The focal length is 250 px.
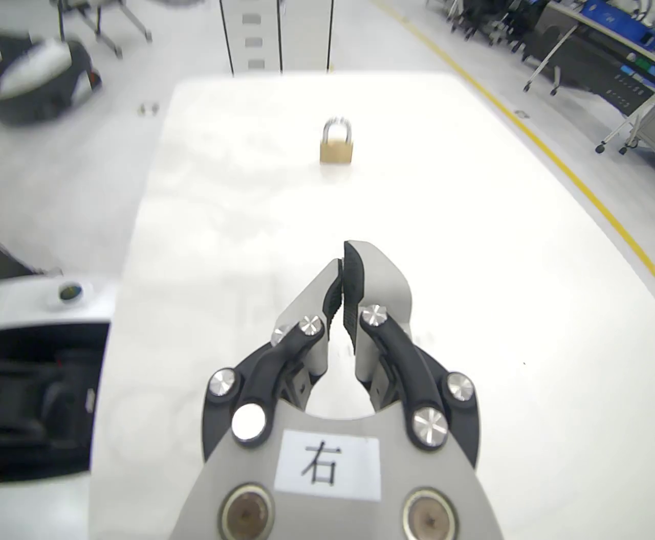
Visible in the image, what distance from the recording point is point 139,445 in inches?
6.48

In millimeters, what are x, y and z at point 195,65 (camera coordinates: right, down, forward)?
(-1115, -1591, 1898)

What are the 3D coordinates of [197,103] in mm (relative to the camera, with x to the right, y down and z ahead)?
(-239, -280, 423)

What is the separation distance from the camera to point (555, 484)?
0.532 ft

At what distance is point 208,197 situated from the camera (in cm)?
29.9

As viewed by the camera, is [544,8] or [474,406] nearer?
[474,406]

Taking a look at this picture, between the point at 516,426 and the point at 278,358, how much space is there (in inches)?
8.65

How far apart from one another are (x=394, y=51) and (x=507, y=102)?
4.241ft

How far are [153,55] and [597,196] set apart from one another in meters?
3.618

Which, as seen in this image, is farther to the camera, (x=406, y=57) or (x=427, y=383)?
(x=406, y=57)

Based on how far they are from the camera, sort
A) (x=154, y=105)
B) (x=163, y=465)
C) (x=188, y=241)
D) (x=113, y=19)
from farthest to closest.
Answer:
(x=113, y=19) → (x=154, y=105) → (x=188, y=241) → (x=163, y=465)

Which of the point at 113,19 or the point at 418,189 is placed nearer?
the point at 418,189

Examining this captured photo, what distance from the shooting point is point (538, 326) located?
0.231 metres

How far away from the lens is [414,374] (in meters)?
0.068

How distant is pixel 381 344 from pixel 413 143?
384mm

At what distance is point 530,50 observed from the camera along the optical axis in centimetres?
268.2

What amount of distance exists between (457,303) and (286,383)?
0.214 meters

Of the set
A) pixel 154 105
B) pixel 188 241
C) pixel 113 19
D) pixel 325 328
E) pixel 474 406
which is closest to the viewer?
pixel 474 406

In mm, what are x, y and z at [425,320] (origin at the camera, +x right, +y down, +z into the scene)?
(87, 56, 226)

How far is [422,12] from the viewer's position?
11.928 ft

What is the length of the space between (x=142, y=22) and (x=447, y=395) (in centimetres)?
394.6

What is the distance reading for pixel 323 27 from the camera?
1.563 metres

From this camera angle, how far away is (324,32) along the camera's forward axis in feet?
5.205
